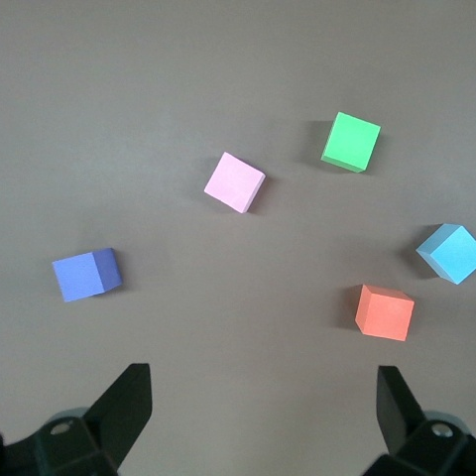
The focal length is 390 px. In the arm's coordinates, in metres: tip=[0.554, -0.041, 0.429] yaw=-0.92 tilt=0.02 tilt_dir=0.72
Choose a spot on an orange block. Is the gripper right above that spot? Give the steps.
Orange block: at (385, 309)
Spot straight below the gripper: (282, 264)
Offset right in the image ~ 0.145 m
Offset up in the image ~ -0.061 m
Image right, in the arm's axes = (cos(yaw), sin(yaw)) = (cos(-0.92), sin(-0.92)) = (0.606, -0.796)
Image up, in the arm's axes = (-sin(yaw), cos(yaw)) = (0.796, 0.606)
Move = offset right * image right + offset up * image up = 0.145 * (0.606, -0.796) + (-0.061) * (0.796, 0.606) = (0.039, -0.152) m
Goal = tip + move = (0.554, -0.041) + (0.039, -0.152) = (0.593, -0.193) m
Distance to move = sqrt(0.039**2 + (-0.152)**2) = 0.157 m
Lined up (within 0.02 m)? 0.157 >= 0.02, so no
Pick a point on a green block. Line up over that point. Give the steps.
Green block: at (354, 136)
Spot straight below the gripper: (282, 264)
Offset right in the image ~ 0.103 m
Offset up in the image ~ 0.179 m
Image right, in the arm's axes = (cos(yaw), sin(yaw)) = (cos(-0.92), sin(-0.92)) = (0.606, -0.796)
Image up, in the arm's axes = (-sin(yaw), cos(yaw)) = (0.796, 0.606)
Move = offset right * image right + offset up * image up = 0.103 * (0.606, -0.796) + 0.179 * (0.796, 0.606) = (0.205, 0.026) m
Goal = tip + move = (0.554, -0.041) + (0.205, 0.026) = (0.759, -0.015) m
Distance to move = sqrt(0.205**2 + 0.026**2) = 0.207 m
Already lined up (within 0.02 m)? 0.207 >= 0.02, so no
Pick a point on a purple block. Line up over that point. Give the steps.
Purple block: at (235, 182)
Spot straight below the gripper: (282, 264)
Offset right in the image ~ -0.060 m
Offset up in the image ~ 0.121 m
Image right, in the arm's axes = (cos(yaw), sin(yaw)) = (cos(-0.92), sin(-0.92)) = (0.606, -0.796)
Image up, in the arm's axes = (-sin(yaw), cos(yaw)) = (0.796, 0.606)
Move = offset right * image right + offset up * image up = -0.060 * (0.606, -0.796) + 0.121 * (0.796, 0.606) = (0.060, 0.121) m
Goal = tip + move = (0.554, -0.041) + (0.060, 0.121) = (0.614, 0.080) m
Distance to move = sqrt(0.060**2 + 0.121**2) = 0.135 m
Already lined up (within 0.02 m)? 0.135 >= 0.02, so no
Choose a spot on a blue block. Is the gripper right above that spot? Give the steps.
Blue block: at (453, 253)
Spot straight below the gripper: (282, 264)
Offset right in the image ~ 0.240 m
Offset up in the image ~ 0.017 m
Image right, in the arm's axes = (cos(yaw), sin(yaw)) = (cos(-0.92), sin(-0.92)) = (0.606, -0.796)
Image up, in the arm's axes = (-sin(yaw), cos(yaw)) = (0.796, 0.606)
Move = offset right * image right + offset up * image up = 0.240 * (0.606, -0.796) + 0.017 * (0.796, 0.606) = (0.159, -0.181) m
Goal = tip + move = (0.554, -0.041) + (0.159, -0.181) = (0.713, -0.222) m
Distance to move = sqrt(0.159**2 + (-0.181)**2) = 0.241 m
Lined up (within 0.02 m)? 0.241 >= 0.02, so no
